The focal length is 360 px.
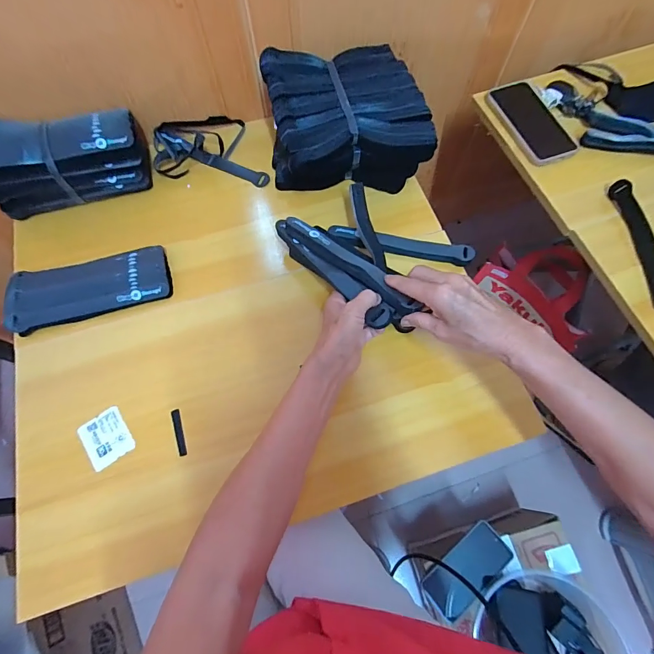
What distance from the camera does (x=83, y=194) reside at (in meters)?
0.52

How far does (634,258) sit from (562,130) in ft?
0.78

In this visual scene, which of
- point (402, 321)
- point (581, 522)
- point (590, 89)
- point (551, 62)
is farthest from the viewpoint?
point (581, 522)

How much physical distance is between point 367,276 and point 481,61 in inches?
20.75

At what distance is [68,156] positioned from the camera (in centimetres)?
47.4

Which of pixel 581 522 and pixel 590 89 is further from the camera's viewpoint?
pixel 581 522

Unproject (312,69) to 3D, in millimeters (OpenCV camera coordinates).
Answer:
(-20, -343, 480)

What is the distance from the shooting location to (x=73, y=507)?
1.288 feet

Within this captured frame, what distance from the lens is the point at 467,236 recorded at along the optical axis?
0.96 metres

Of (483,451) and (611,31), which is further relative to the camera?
(611,31)

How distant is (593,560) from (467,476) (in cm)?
33.0

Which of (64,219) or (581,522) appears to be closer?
(64,219)

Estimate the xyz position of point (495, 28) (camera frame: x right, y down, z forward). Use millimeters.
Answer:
(280, -496, 598)

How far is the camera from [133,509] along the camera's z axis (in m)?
0.39

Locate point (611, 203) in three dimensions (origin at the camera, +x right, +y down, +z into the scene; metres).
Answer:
(0.424, -0.184, 0.536)

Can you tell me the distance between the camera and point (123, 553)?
0.38 m

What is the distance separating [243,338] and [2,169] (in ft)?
1.22

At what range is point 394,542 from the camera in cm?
81.8

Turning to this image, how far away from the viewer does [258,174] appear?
1.843ft

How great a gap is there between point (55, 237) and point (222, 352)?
317mm

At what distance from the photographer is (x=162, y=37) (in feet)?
1.53

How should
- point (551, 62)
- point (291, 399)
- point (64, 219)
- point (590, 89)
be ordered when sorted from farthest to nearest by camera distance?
point (551, 62), point (590, 89), point (64, 219), point (291, 399)

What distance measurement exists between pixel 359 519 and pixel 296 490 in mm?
620
